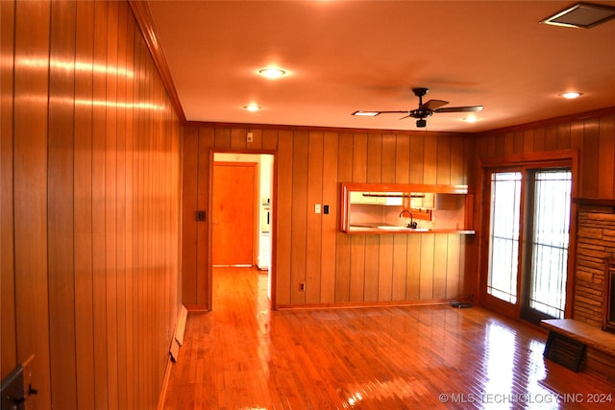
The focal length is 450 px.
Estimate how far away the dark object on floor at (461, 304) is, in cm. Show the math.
Endpoints: (450, 304), (472, 305)
True size ≈ 30.8 cm
Apparent size = √((472 - 450)² + (305 - 304)²) = 22 px
Depth = focal length × true size / apparent size = 450 × 30.8 / 22 = 630.0 cm
